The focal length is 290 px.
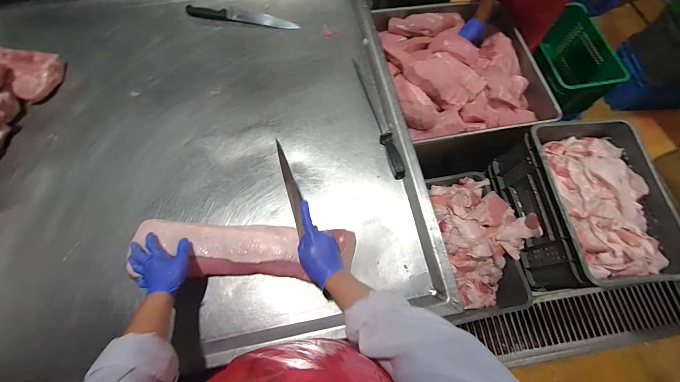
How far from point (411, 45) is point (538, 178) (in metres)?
0.68

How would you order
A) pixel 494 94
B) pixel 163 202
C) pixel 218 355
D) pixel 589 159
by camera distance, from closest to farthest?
pixel 218 355 → pixel 163 202 → pixel 589 159 → pixel 494 94

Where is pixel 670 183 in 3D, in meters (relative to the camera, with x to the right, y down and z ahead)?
(1.706, -0.039, 1.515)

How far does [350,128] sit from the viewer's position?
2.665 feet

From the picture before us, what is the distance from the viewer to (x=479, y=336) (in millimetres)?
1461

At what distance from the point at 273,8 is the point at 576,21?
1.61m

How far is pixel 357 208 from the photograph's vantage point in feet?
2.48

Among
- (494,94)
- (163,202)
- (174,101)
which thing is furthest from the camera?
(494,94)

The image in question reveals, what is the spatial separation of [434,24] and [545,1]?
1.451 feet

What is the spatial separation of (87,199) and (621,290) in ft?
7.53

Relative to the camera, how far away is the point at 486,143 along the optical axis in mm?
1389

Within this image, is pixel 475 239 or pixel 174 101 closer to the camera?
pixel 174 101

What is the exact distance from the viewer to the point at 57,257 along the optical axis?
67.6cm

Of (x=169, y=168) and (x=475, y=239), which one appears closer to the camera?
(x=169, y=168)

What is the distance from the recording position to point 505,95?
42.21 inches

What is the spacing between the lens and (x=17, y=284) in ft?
2.15

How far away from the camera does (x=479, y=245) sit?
1.04 metres

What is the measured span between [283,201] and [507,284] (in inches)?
35.17

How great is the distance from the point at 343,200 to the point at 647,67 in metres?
2.10

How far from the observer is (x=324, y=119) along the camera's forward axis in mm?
828

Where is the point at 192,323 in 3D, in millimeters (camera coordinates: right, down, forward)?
(-324, 291, 644)

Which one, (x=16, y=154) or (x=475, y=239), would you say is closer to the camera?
(x=16, y=154)

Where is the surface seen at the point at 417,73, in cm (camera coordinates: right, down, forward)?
(27.1, -41.0, 102.5)
